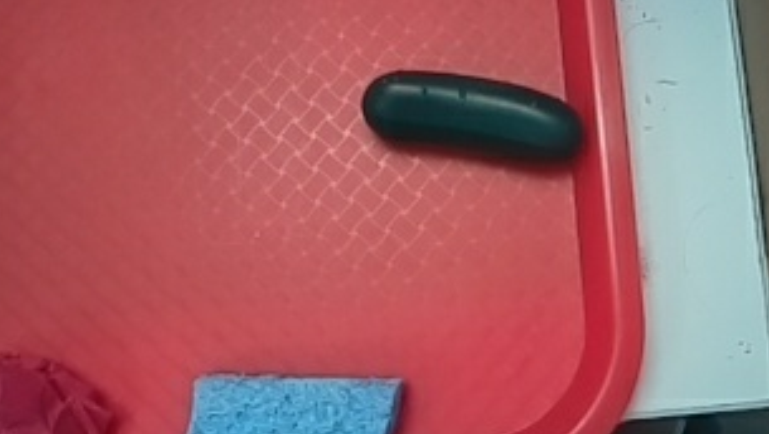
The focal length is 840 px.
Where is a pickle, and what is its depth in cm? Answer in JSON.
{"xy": [472, 114], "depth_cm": 27.4}
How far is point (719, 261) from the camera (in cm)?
29.7
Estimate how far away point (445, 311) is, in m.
0.290
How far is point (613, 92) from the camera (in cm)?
28.2
